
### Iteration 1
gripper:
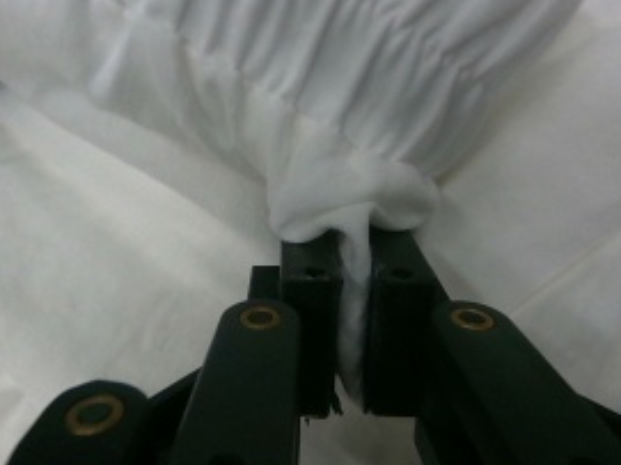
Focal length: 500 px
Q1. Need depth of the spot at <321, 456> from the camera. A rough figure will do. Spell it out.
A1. nine centimetres

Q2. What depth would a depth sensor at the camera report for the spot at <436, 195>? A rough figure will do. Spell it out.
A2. ten centimetres

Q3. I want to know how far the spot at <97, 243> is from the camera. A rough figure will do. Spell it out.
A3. twelve centimetres

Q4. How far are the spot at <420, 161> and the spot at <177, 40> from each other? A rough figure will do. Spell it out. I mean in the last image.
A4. six centimetres


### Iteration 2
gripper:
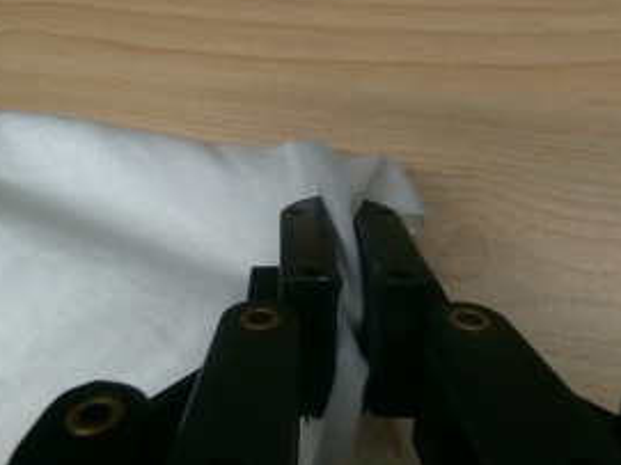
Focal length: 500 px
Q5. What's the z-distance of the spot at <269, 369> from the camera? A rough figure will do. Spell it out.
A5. six centimetres

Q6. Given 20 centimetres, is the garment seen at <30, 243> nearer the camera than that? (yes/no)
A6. yes

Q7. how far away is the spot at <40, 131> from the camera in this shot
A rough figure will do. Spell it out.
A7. fifteen centimetres

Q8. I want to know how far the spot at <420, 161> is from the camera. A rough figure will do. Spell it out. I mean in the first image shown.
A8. nine centimetres

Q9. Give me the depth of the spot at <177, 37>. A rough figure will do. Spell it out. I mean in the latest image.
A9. seventeen centimetres

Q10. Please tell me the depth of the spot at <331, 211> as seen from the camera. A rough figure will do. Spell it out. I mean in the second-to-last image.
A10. nine centimetres

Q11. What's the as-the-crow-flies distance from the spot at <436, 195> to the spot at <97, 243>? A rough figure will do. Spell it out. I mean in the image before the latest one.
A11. eight centimetres

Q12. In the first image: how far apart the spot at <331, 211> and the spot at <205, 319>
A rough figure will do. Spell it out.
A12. four centimetres

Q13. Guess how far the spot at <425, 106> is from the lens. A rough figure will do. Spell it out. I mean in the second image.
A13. fourteen centimetres

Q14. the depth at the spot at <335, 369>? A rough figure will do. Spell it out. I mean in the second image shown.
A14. eight centimetres

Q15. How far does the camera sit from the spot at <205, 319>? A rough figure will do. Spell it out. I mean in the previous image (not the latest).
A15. ten centimetres

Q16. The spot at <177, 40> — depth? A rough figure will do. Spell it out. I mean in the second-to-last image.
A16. ten centimetres

